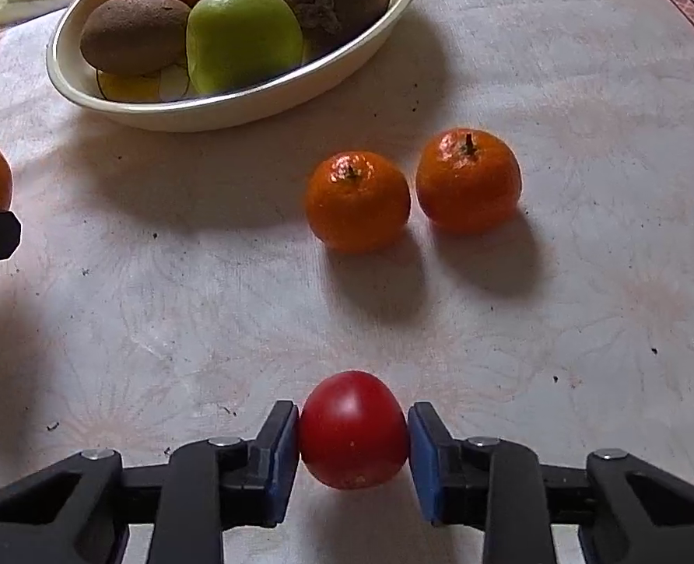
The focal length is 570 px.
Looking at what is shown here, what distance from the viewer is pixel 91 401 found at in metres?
0.196

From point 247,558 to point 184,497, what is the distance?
0.329ft

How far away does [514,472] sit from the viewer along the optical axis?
3.43 inches

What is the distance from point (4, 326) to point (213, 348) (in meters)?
0.101

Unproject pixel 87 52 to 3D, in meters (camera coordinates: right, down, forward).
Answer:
(-0.134, -0.118, 0.261)

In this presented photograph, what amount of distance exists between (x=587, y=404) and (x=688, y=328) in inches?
1.99

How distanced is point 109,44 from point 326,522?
24.0 cm

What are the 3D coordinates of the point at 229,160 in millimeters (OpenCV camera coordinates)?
(-51, -53, 248)

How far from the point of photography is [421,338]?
19.5cm

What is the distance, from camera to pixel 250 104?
0.226 metres

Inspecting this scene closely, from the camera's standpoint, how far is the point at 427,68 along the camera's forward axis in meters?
0.266

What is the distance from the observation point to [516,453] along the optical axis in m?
0.095

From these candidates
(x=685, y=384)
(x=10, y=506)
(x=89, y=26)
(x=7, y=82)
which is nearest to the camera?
(x=10, y=506)

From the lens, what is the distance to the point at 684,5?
0.280 metres

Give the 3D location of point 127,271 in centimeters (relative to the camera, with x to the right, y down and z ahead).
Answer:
(-8.9, -0.4, 22.4)

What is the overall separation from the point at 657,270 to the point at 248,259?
6.15 inches

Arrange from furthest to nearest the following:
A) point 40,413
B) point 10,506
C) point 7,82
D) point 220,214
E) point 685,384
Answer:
point 7,82 → point 220,214 → point 40,413 → point 685,384 → point 10,506

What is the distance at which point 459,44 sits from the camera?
27.3 cm

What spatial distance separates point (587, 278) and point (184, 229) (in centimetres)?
15.9

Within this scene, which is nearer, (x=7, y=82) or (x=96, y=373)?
(x=96, y=373)

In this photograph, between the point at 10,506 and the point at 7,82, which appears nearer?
the point at 10,506

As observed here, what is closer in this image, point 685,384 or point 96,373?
point 685,384

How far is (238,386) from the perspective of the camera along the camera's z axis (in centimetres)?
19.4
